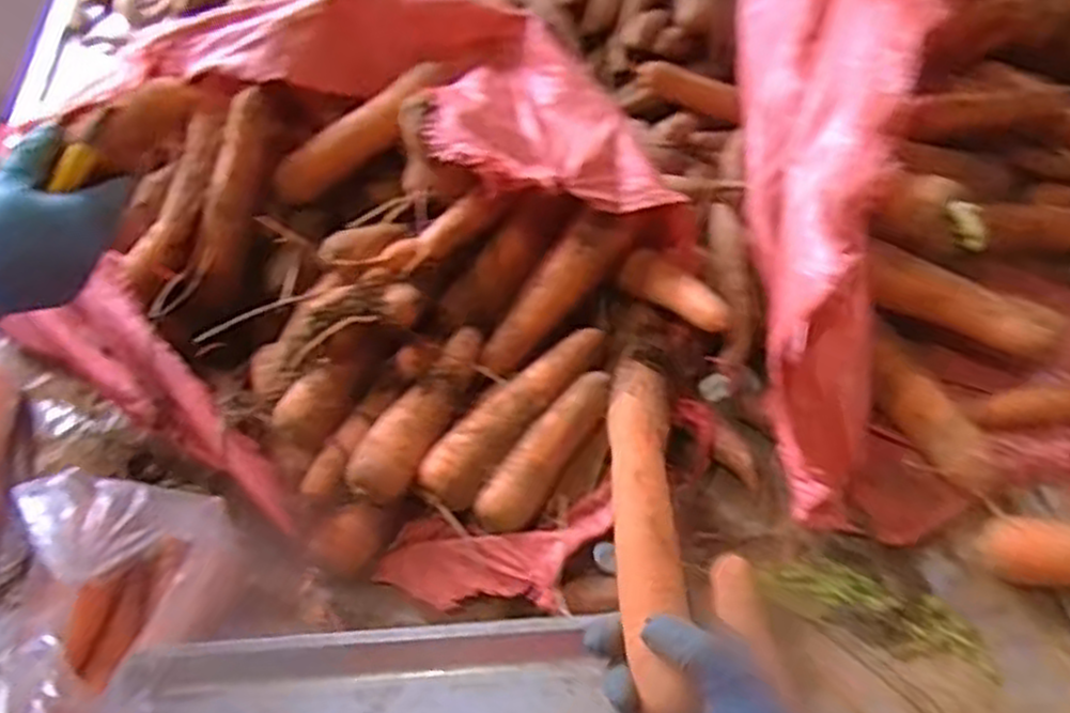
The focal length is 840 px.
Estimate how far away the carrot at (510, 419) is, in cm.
68.8
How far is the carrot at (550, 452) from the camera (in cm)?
66.5
